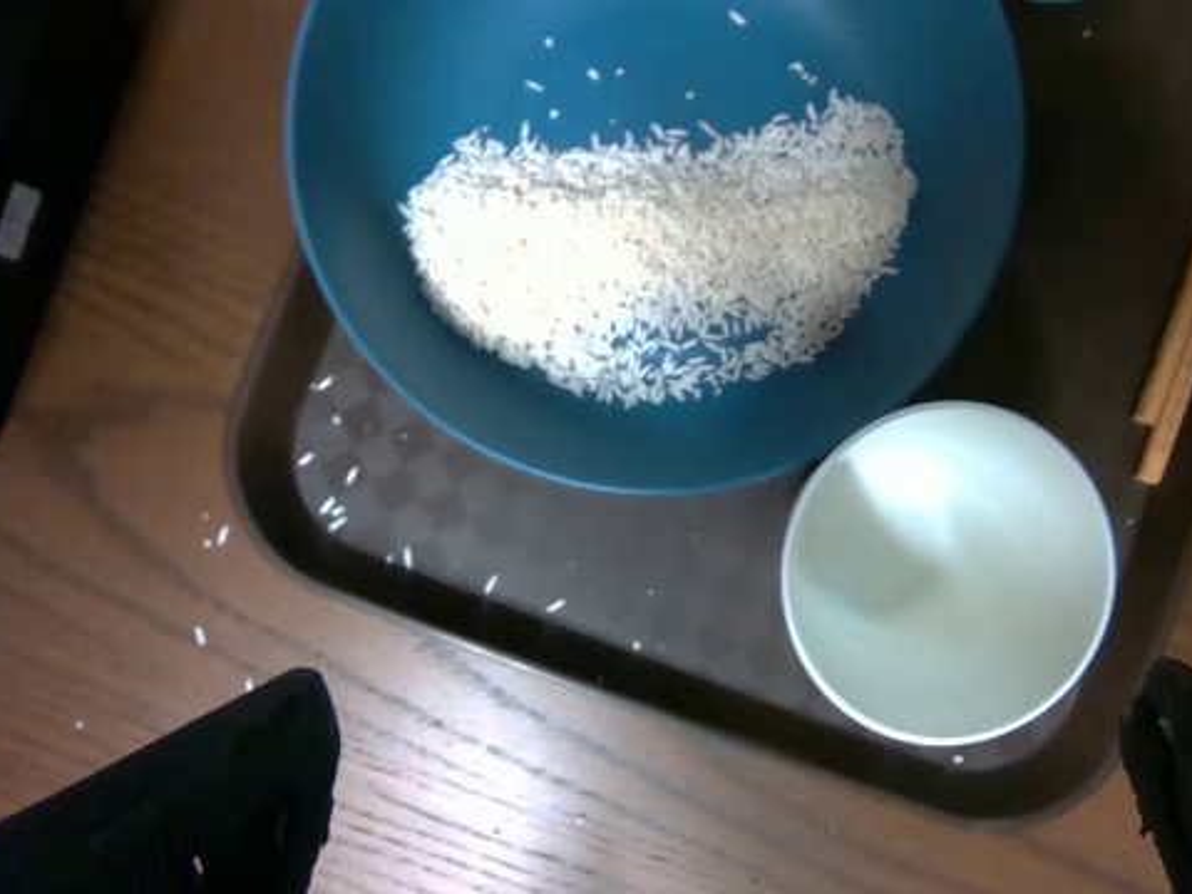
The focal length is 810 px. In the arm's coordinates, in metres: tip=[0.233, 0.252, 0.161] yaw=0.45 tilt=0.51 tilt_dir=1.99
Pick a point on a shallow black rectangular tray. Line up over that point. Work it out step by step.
Shallow black rectangular tray: pixel (656, 562)
Spot straight below the gripper: (710, 590)
Error right in the picture: about -0.018 m
Error up in the picture: about 0.009 m
Picture right, in the arm's axes = (cos(yaw), sin(yaw)) = (cos(0.45), sin(0.45)) = (0.900, 0.435)
Picture up, in the arm's axes = (-sin(yaw), cos(yaw)) = (-0.435, 0.900)
Move = error right * picture right + error up * picture up = -0.018 * (0.900, 0.435) + 0.009 * (-0.435, 0.900) = (-0.020, 0.000) m
Goal = tip + move = (0.233, 0.252) + (-0.020, 0.000) = (0.213, 0.252) m
Length of the move = sqrt((-0.020)^2 + 0.000^2) = 0.02000 m
Lined up before moving (within 0.02 m)? 0.02000 >= 0.02, so no
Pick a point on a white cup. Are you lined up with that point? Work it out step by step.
White cup: pixel (949, 557)
Spot straight below the gripper: (710, 590)
Error right in the picture: about 0.077 m
Error up in the picture: about 0.012 m
Picture right, in the arm's axes = (cos(yaw), sin(yaw)) = (cos(0.45), sin(0.45)) = (0.900, 0.435)
Picture up, in the arm's axes = (-sin(yaw), cos(yaw)) = (-0.435, 0.900)
Move = error right * picture right + error up * picture up = 0.077 * (0.900, 0.435) + 0.012 * (-0.435, 0.900) = (0.064, 0.044) m
Goal = tip + move = (0.233, 0.252) + (0.064, 0.044) = (0.297, 0.296) m
Length of the move = sqrt(0.064^2 + 0.044^2) = 0.078 m
Lined up (within 0.02 m)? 0.078 >= 0.02, so no
